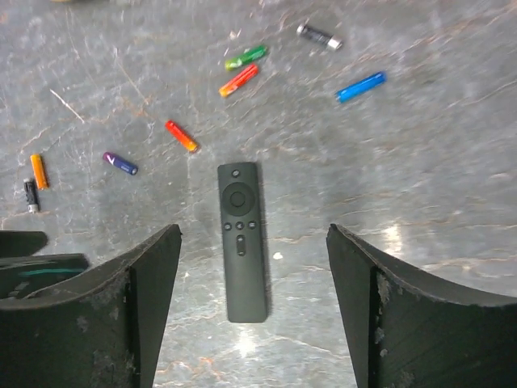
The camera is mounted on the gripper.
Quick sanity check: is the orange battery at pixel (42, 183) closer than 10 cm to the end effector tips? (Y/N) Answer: N
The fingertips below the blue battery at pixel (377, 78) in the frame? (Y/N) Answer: Y.
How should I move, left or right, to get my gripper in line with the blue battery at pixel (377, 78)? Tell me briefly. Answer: Right.
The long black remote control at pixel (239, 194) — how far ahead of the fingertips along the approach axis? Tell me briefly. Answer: About 10.9 cm, forward only.
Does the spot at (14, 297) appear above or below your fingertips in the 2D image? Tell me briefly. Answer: The spot at (14, 297) appears below the fingertips in the 2D image.
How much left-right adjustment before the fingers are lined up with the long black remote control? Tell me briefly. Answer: Roughly 1.3 cm to the left.
